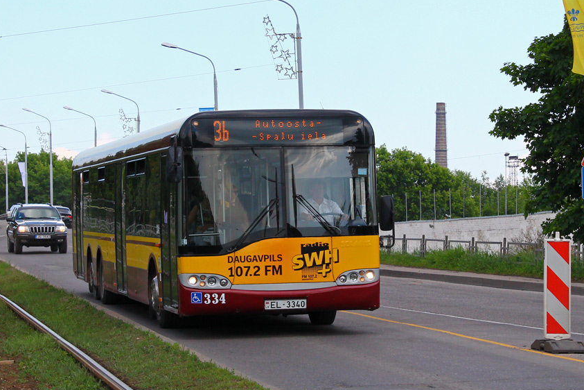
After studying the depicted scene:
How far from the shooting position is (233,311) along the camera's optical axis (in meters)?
12.1

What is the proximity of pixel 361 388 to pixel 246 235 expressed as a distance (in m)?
3.92

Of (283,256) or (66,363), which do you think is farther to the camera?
(283,256)

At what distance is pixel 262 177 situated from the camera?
1225cm

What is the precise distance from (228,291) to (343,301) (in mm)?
1468

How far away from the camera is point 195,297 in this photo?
1200cm

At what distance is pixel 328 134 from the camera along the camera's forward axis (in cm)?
1247

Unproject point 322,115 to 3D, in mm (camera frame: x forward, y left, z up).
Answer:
(12575, -392, 1020)

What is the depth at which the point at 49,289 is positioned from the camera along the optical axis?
19.8 m

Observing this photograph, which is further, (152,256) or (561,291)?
(152,256)

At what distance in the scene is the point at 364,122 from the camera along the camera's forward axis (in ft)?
41.7

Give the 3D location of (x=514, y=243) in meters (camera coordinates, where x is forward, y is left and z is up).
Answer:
(25.30, -5.72, -1.24)

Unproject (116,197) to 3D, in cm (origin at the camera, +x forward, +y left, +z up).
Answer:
(1641, 295, -4)

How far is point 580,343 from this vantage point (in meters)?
10.7

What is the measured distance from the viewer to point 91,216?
18630 mm

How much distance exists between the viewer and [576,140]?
2687 cm

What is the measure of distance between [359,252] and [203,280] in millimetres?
1983

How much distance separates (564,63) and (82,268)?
47.2 feet

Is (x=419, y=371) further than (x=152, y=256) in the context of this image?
No

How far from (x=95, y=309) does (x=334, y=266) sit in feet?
16.2

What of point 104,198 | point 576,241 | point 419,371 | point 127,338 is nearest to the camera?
point 419,371

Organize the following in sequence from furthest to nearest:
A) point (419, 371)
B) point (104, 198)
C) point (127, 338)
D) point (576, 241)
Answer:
point (576, 241)
point (104, 198)
point (127, 338)
point (419, 371)

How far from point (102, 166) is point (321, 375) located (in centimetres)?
937
